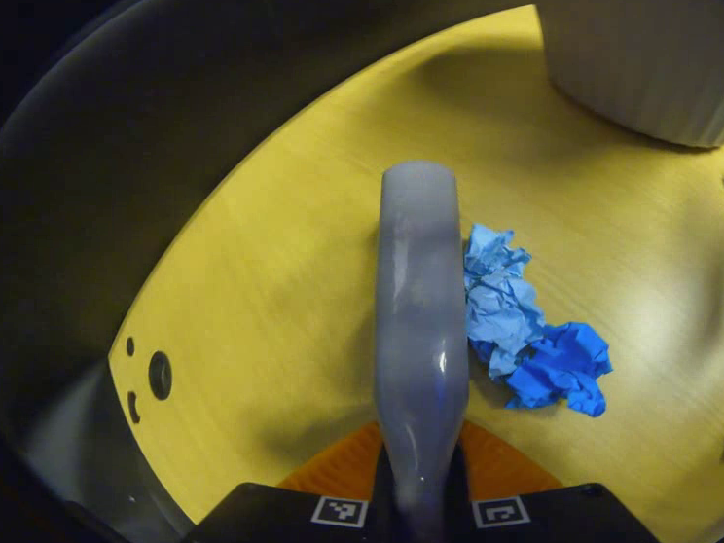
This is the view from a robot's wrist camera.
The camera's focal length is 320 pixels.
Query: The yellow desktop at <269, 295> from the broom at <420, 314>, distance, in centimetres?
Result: Roughly 11.9 centimetres.
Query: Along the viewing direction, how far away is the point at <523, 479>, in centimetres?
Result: Roughly 7.2 centimetres.
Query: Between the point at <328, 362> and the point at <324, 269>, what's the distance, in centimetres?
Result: Roughly 6.1 centimetres.
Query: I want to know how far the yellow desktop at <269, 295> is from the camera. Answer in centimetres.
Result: Roughly 19.5 centimetres.
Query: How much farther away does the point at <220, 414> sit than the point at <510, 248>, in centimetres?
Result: Roughly 5.0 centimetres.
